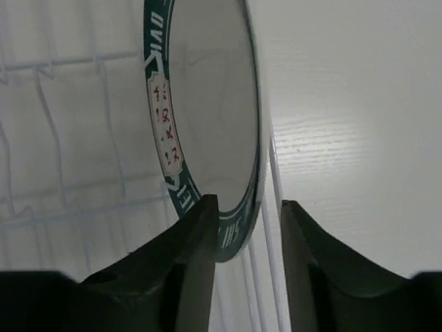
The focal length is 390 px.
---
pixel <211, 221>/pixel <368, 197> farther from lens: pixel <368, 197>
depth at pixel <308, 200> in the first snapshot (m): 0.33
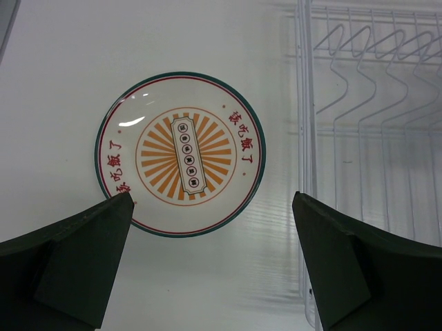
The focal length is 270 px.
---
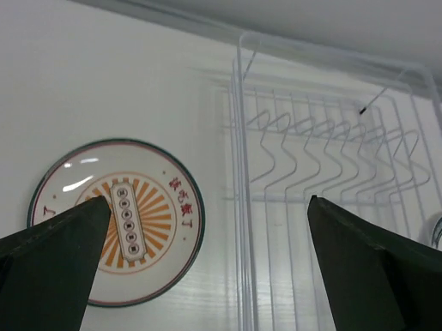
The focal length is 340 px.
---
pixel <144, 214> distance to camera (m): 0.42
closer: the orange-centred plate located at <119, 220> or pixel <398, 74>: orange-centred plate located at <119, 220>
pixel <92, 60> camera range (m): 0.48
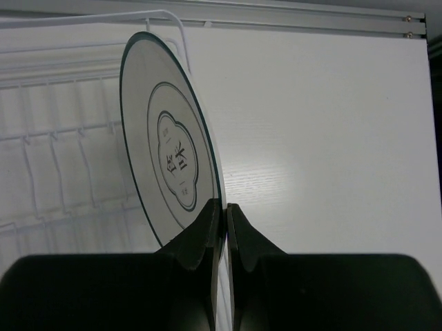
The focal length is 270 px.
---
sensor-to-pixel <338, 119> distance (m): 0.43
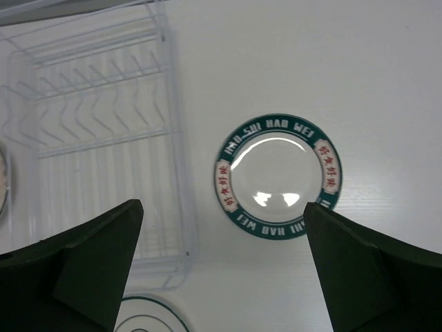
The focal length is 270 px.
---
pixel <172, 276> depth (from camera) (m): 0.41
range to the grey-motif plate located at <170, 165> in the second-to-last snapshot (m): 0.21
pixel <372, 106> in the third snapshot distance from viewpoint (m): 0.61
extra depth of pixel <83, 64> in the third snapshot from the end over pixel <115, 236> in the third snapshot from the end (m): 0.07
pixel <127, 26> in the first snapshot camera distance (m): 0.30
